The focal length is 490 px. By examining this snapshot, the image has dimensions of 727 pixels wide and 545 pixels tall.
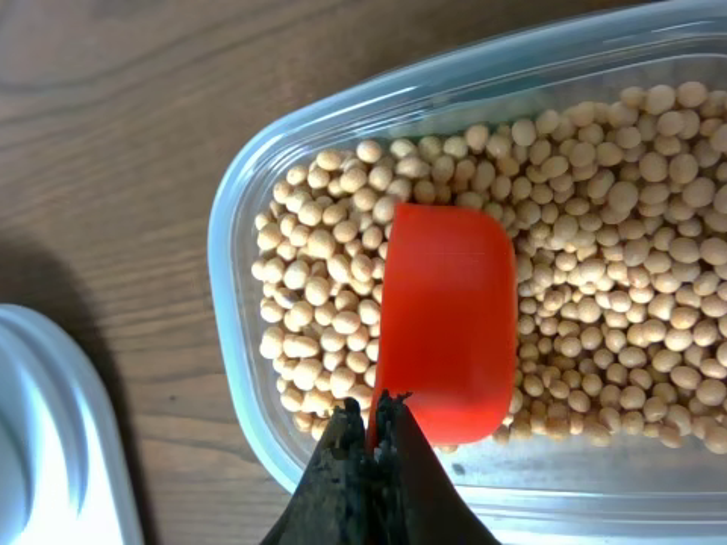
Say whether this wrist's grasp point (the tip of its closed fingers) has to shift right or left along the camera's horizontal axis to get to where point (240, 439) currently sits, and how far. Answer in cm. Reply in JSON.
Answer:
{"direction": "left", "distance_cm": 5.8}

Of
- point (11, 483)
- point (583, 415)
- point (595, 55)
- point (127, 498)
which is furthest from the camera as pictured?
point (127, 498)

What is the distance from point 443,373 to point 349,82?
135 mm

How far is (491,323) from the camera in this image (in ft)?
0.371

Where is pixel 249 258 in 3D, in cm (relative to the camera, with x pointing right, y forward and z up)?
(-3.4, 14.7, 0.4)

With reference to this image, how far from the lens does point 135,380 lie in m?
0.261

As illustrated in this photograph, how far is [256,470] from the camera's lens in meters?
0.237

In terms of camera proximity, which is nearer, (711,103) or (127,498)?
(711,103)

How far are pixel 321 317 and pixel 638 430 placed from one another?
0.091 metres

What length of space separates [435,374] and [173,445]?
19.9 cm

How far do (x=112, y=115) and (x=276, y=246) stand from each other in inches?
6.28

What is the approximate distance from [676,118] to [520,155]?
36 millimetres

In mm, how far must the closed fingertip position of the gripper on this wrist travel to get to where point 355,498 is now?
33

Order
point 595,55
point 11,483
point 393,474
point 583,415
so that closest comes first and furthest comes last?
point 393,474
point 595,55
point 583,415
point 11,483

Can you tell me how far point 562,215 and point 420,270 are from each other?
0.046 m

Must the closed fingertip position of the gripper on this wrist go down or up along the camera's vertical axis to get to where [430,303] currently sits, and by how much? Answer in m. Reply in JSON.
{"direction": "up", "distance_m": 0.027}

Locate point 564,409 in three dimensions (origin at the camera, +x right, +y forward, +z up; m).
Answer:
(0.057, 0.139, -0.039)

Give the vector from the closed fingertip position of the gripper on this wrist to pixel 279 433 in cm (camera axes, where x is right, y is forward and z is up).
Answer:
(-2.3, 5.1, -1.4)

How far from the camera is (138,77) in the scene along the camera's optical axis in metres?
0.238

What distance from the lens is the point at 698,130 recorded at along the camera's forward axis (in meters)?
0.117

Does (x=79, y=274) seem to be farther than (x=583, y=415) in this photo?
Yes

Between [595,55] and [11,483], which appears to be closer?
[595,55]

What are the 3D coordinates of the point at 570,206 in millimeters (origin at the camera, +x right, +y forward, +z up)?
(55, 131, 18)

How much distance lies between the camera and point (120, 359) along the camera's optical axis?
0.263m

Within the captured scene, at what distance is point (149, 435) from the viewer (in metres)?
0.262

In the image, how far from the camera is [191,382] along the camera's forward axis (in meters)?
0.246

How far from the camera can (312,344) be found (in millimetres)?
148
